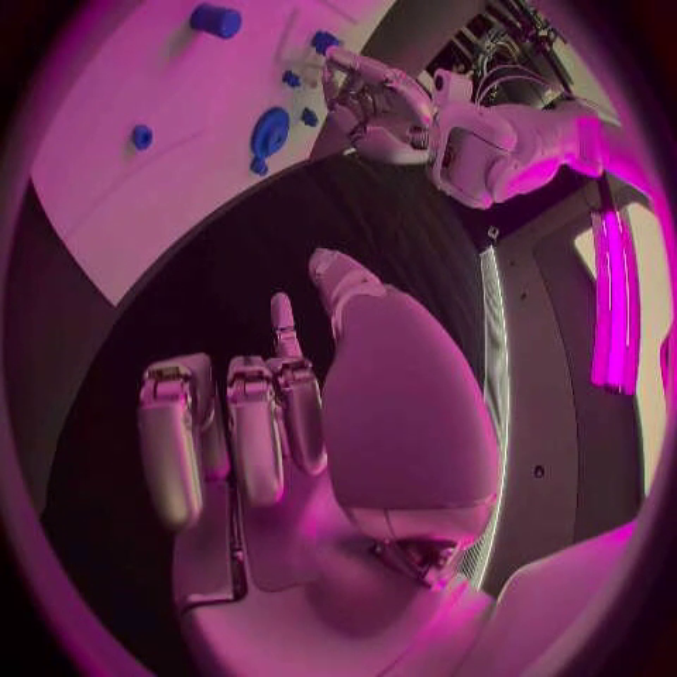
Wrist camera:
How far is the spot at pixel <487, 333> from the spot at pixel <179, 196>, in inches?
77.1 in

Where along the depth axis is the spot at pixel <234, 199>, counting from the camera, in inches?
9.3 in

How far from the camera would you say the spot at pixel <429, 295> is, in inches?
41.4 in

